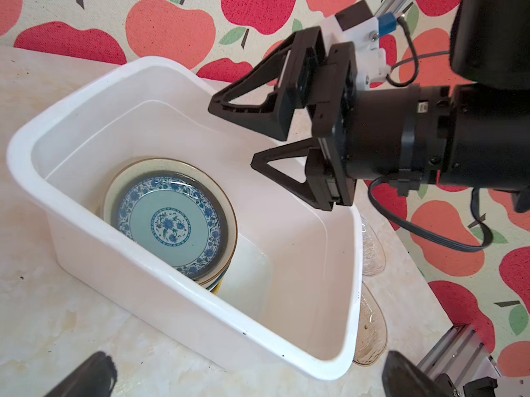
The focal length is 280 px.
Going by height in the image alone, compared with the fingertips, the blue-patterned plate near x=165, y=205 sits higher.
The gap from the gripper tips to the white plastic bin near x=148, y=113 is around 34.0 centimeters.
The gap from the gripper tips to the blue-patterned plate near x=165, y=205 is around 31.8 centimeters.
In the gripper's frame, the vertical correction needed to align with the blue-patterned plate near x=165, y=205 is 8.7 centimeters down.
